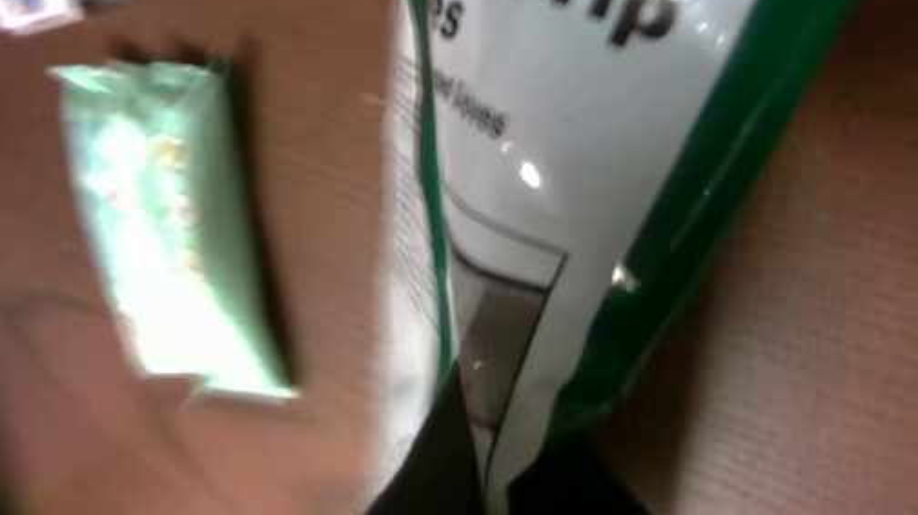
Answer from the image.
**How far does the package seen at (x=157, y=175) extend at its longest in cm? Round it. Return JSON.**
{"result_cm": 13}

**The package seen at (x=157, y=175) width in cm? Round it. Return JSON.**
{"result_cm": 6}

